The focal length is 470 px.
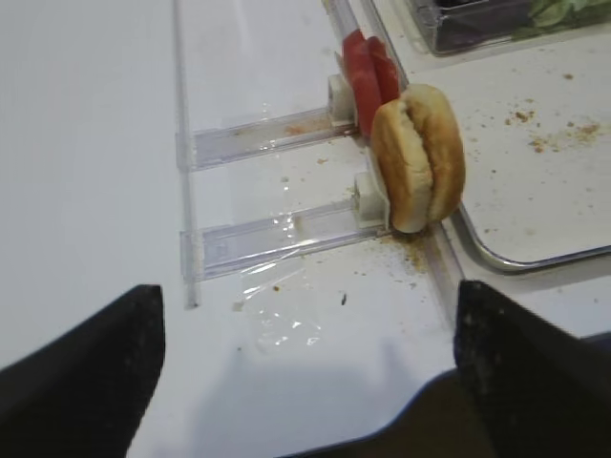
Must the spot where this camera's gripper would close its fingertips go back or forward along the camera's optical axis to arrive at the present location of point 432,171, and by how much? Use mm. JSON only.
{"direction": "forward", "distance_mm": 154}

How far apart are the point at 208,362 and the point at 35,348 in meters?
0.121

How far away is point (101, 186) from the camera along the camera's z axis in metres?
0.390

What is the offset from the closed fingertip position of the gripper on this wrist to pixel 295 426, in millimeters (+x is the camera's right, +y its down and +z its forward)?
(-8, 100, 155)

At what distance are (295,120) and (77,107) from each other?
0.211 metres

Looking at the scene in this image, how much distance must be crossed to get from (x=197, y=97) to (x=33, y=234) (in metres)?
0.180

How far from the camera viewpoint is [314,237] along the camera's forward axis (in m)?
0.344

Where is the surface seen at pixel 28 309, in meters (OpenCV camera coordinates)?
(-0.197, 0.073, 0.334)

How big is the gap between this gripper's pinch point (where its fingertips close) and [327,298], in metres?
0.199

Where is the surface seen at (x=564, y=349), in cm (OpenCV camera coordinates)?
(4.5, 2.5, 8.3)

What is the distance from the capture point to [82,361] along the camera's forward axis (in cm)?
8.2

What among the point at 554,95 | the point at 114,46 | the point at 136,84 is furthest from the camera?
the point at 114,46

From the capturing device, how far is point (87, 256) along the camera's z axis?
35.4cm

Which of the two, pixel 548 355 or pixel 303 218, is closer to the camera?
pixel 548 355

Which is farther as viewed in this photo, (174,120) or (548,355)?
(174,120)

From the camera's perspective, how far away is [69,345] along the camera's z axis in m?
0.086

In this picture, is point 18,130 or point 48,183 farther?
point 18,130

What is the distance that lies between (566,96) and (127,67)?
15.98 inches

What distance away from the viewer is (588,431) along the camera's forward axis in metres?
0.068

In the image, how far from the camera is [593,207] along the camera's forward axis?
0.331m

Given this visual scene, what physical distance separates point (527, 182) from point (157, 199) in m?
0.285

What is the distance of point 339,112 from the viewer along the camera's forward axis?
38.4 cm

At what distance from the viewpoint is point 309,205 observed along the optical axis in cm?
35.9

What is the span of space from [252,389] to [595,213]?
0.261 metres

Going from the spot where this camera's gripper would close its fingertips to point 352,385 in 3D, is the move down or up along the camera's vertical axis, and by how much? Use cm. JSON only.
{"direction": "down", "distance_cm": 8.1}

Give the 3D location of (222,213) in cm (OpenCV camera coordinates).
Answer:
(-6.5, 0.5, 36.3)

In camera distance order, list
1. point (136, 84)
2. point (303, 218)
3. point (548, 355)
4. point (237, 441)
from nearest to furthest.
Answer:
point (548, 355), point (237, 441), point (303, 218), point (136, 84)
